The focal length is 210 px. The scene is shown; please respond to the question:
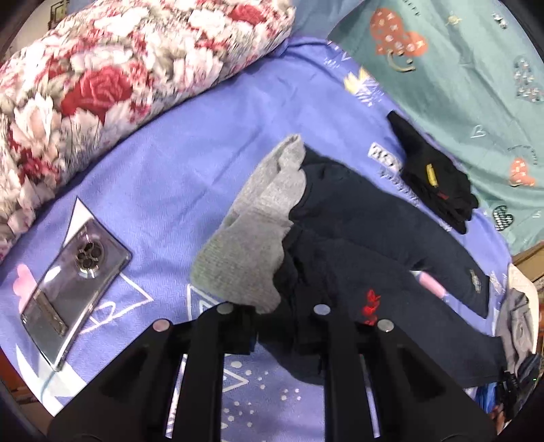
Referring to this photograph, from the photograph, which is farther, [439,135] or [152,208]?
[439,135]

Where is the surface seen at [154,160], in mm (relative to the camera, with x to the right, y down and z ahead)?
(-135, -65, 207)

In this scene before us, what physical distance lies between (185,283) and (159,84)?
219 mm

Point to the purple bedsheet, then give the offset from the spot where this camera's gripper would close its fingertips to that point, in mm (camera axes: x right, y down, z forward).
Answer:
(177, 160), offset (-109, -101, 88)

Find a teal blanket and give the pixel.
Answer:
(459, 68)

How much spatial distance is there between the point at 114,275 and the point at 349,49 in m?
0.65

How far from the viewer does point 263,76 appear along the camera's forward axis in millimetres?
339

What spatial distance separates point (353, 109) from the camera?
0.35m

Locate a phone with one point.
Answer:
(71, 292)

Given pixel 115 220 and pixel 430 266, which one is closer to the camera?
pixel 115 220

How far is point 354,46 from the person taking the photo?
0.38 metres

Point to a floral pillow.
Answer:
(102, 68)

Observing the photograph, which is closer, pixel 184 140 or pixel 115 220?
pixel 115 220

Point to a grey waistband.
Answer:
(258, 231)

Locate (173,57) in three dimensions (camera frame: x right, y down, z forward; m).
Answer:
(-0.118, -0.191, 0.175)

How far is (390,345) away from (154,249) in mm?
195

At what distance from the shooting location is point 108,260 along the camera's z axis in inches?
5.85

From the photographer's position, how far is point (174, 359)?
0.200ft

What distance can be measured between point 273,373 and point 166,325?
0.457 feet

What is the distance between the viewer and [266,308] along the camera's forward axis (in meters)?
0.10

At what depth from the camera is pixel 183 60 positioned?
18.9 cm

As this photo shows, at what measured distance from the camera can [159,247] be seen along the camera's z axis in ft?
0.58
